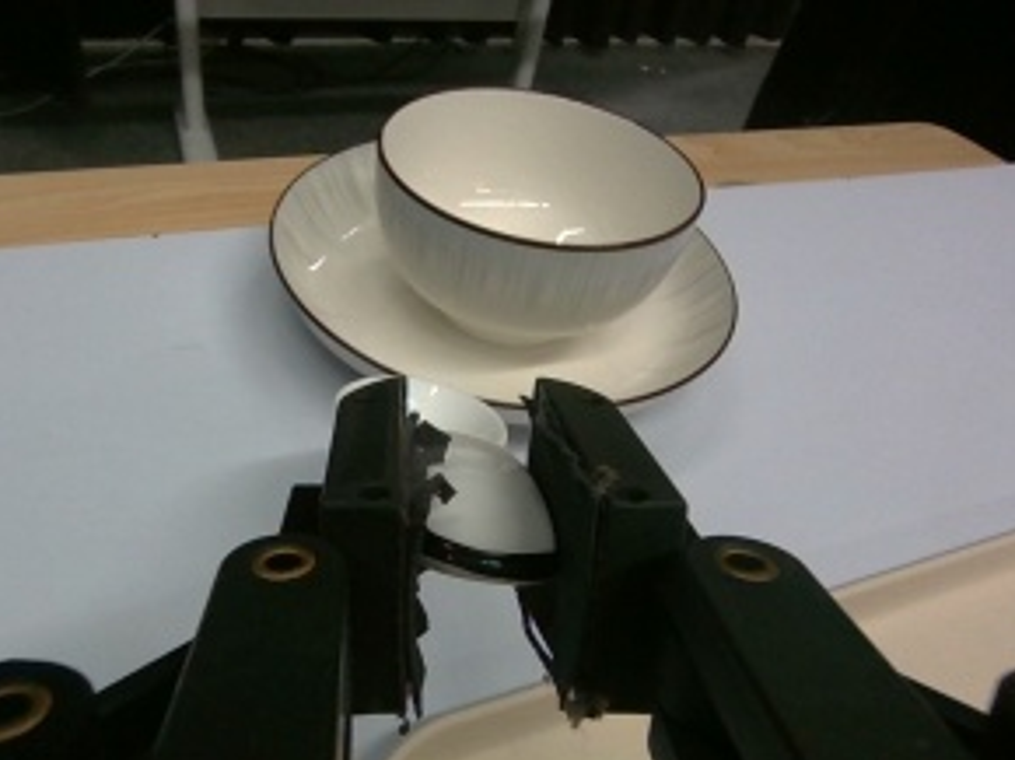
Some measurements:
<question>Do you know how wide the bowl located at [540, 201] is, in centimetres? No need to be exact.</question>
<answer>around 10 cm</answer>
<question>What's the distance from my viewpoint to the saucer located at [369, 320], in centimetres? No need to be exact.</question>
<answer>around 29 cm</answer>
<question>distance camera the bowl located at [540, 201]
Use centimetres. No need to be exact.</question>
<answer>around 31 cm</answer>
